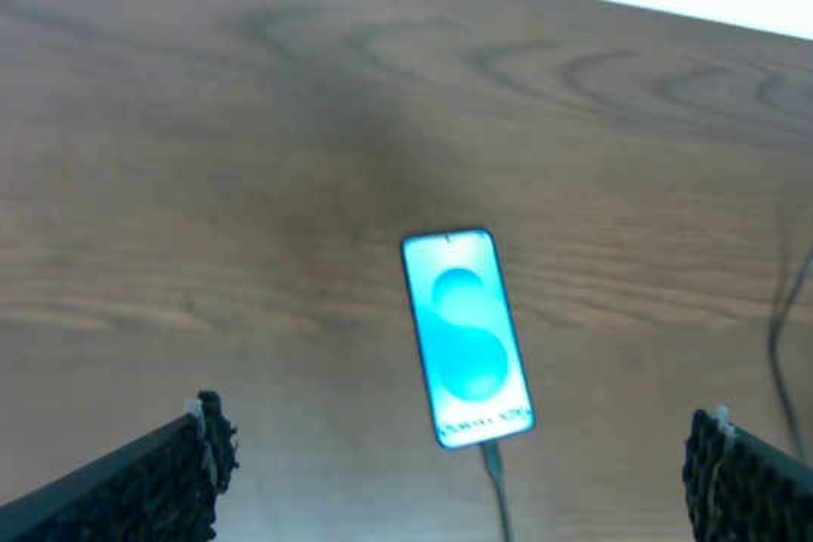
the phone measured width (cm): 7
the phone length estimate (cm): 16
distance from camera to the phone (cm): 36
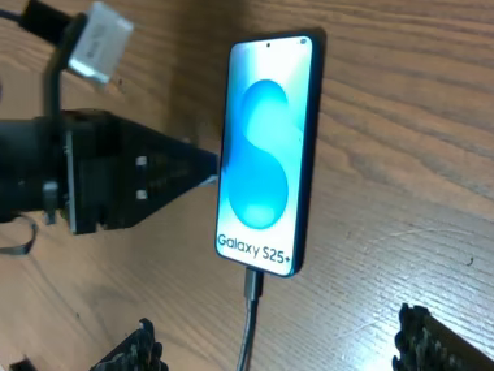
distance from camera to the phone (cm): 28
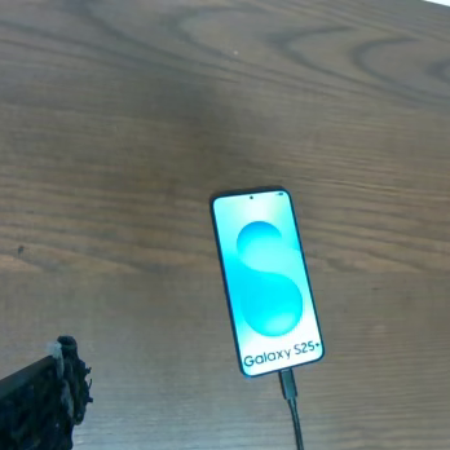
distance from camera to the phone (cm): 36
